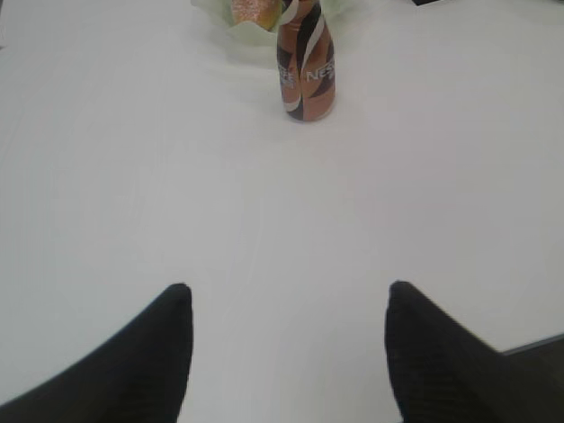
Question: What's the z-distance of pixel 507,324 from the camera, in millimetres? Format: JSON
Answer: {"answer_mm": 337}

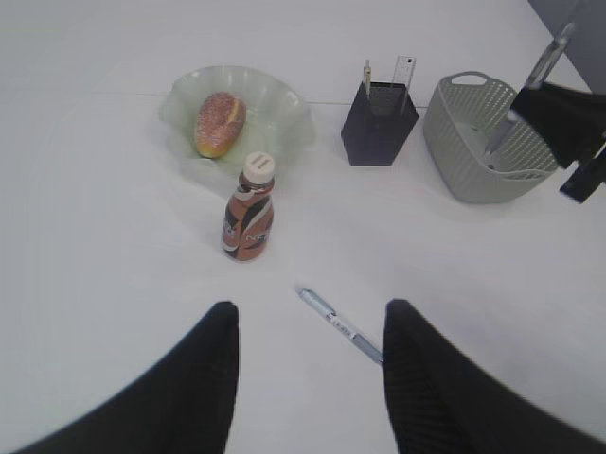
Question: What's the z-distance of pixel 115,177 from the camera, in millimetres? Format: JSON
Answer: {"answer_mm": 622}

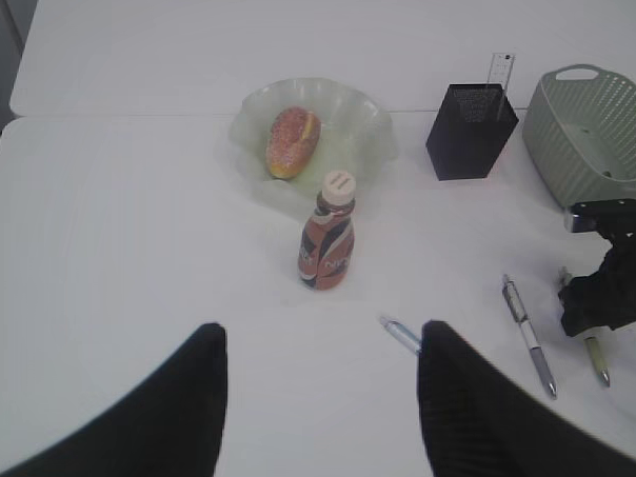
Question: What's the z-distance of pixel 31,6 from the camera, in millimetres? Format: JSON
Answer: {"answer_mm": 1199}

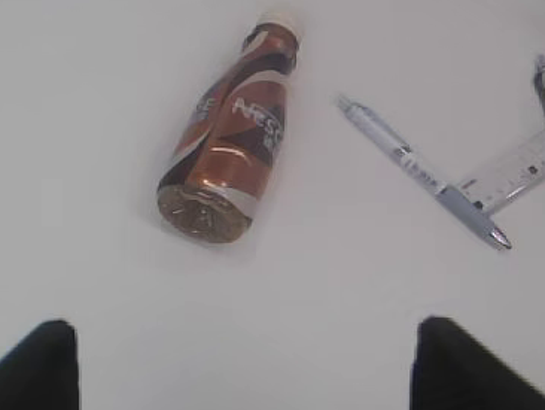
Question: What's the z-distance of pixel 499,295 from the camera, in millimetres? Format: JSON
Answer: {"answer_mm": 474}

